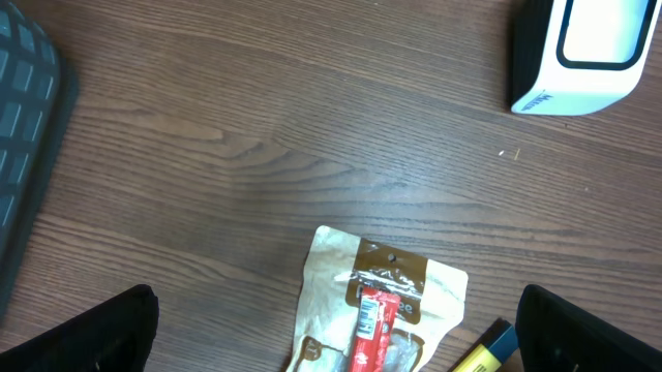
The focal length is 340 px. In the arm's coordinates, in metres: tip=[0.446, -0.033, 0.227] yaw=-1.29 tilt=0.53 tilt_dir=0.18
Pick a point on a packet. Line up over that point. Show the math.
Packet: pixel (353, 264)
Going straight down, the gripper lands at: (317, 238)
Offset right in the image ≈ 0.033 m
Offset up in the image ≈ -0.023 m
Image right, in the arm's axes = (cos(yaw), sin(yaw)) = (cos(-1.29), sin(-1.29)) = (0.277, -0.961)
Image up, in the arm's axes = (-sin(yaw), cos(yaw)) = (0.961, 0.277)
Move = offset right * image right + offset up * image up = 0.033 * (0.277, -0.961) + (-0.023) * (0.961, 0.277) = (-0.013, -0.038) m
Target = tip + move = (0.446, -0.033) + (-0.013, -0.038) = (0.433, -0.071) m
Distance to move = sqrt((-0.013)^2 + (-0.038)^2) = 0.040 m
Lined up already (within 0.02 m)? 0.040 >= 0.02, so no
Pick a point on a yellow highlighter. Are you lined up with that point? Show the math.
Yellow highlighter: pixel (494, 349)
Going straight down, the gripper lands at: (317, 238)
Offset right in the image ≈ 0.168 m
Offset up in the image ≈ -0.104 m
Image right, in the arm's axes = (cos(yaw), sin(yaw)) = (cos(-1.29), sin(-1.29)) = (0.277, -0.961)
Image up, in the arm's axes = (-sin(yaw), cos(yaw)) = (0.961, 0.277)
Move = offset right * image right + offset up * image up = 0.168 * (0.277, -0.961) + (-0.104) * (0.961, 0.277) = (-0.053, -0.190) m
Target = tip + move = (0.446, -0.033) + (-0.053, -0.190) = (0.393, -0.223) m
Distance to move = sqrt((-0.053)^2 + (-0.190)^2) = 0.197 m
Lined up (within 0.02 m)? 0.197 >= 0.02, so no
